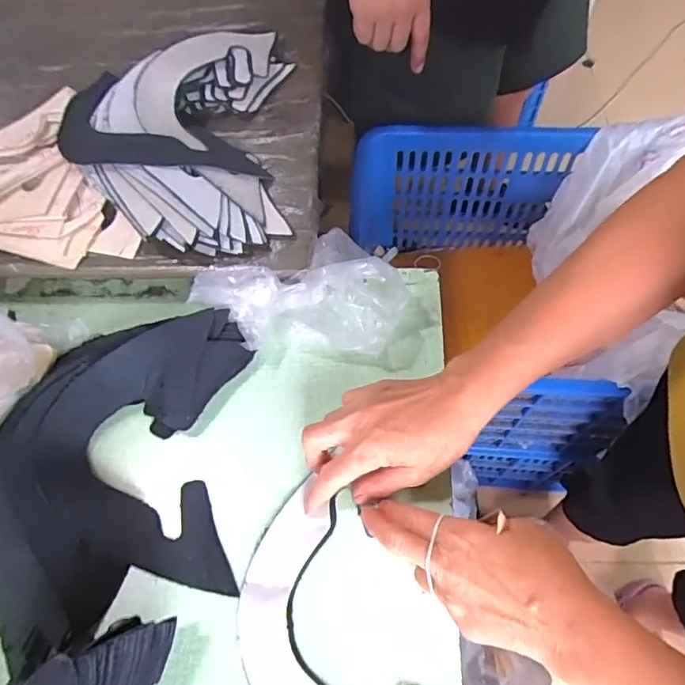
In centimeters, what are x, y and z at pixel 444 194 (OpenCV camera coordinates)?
(17.4, -25.1, 87.6)

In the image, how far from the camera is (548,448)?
81.9 cm

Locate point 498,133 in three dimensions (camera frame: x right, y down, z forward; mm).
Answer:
(230, -308, 760)

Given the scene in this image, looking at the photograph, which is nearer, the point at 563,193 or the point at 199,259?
the point at 199,259

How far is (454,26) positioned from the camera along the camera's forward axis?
0.68 meters

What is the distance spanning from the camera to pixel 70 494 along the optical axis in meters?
0.39

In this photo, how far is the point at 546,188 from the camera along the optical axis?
0.85 metres

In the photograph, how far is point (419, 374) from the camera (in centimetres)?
44.6

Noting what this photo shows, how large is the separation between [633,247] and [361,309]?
207 millimetres

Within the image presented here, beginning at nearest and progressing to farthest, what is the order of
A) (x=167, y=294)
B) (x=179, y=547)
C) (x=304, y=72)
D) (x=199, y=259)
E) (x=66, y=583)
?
(x=66, y=583)
(x=179, y=547)
(x=199, y=259)
(x=167, y=294)
(x=304, y=72)

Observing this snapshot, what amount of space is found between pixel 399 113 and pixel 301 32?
0.25 m

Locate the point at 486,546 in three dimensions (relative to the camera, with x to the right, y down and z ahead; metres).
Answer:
(0.088, 0.124, 0.316)

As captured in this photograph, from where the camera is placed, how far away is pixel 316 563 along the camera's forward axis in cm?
38.2

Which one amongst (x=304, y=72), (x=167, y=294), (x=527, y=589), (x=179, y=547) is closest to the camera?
(x=527, y=589)

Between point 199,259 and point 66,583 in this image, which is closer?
point 66,583

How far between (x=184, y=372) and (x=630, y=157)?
68.6cm

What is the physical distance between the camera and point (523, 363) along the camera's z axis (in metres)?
0.35

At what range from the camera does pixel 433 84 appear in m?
0.76

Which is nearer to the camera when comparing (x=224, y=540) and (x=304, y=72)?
(x=224, y=540)

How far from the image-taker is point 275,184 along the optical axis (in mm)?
483

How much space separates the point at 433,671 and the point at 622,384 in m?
0.38

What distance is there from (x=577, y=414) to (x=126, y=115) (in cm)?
63.8

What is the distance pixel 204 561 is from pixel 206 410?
0.12 m
